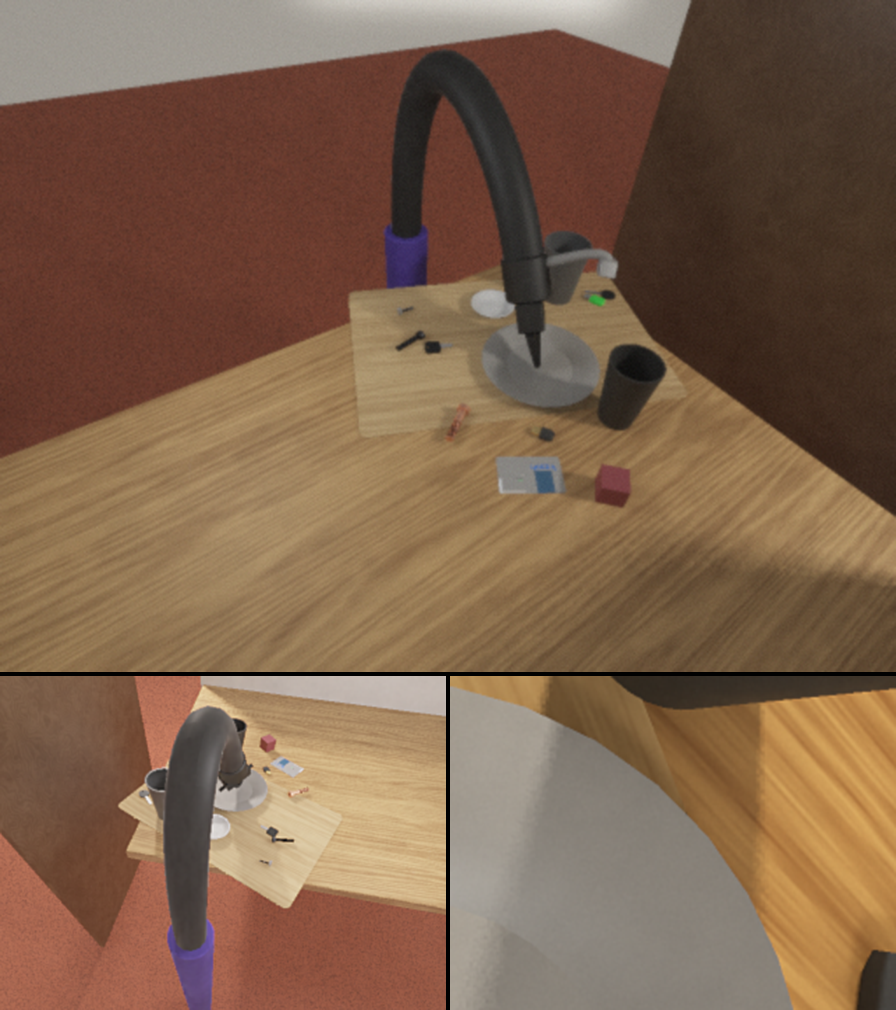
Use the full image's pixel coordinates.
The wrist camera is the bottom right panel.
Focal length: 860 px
**please estimate depth for the point at <701, 803>
Give it in meters. Answer in JSON.**
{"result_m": 0.201}

**please estimate depth for the point at <675, 777>
Give it in meters. Answer in JSON.**
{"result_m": 0.198}

**please estimate depth for the point at <820, 981>
Give it in meters. Answer in JSON.**
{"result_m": 0.219}

**please estimate depth for the point at <627, 788>
Give it in meters. Answer in JSON.**
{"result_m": 0.173}

**please estimate depth for the point at <587, 712>
Give it in meters. Answer in JSON.**
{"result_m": 0.185}

**How distant is the point at <627, 788> from the point at <587, 712> in meters? Answer in JSON.**
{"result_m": 0.023}

